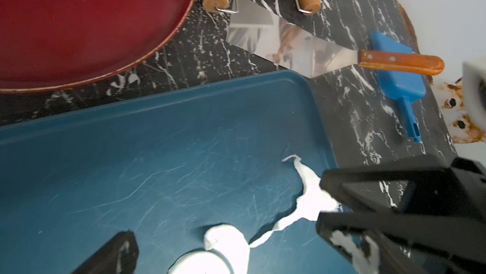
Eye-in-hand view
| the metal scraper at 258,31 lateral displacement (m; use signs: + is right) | 0.01 |
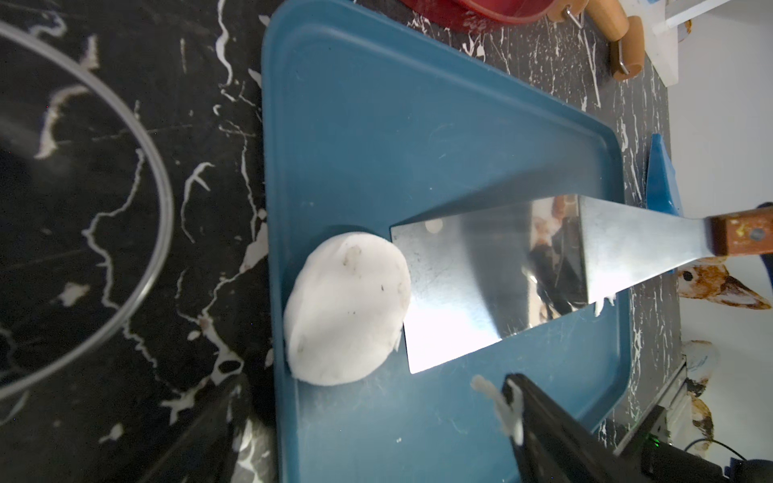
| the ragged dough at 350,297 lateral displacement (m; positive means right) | -0.01 |
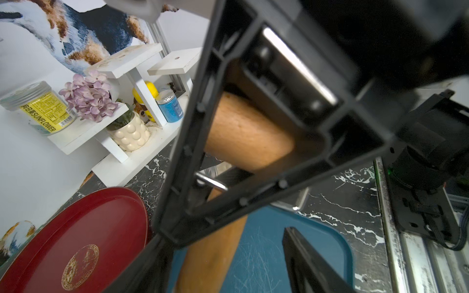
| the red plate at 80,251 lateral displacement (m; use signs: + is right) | -0.31 |
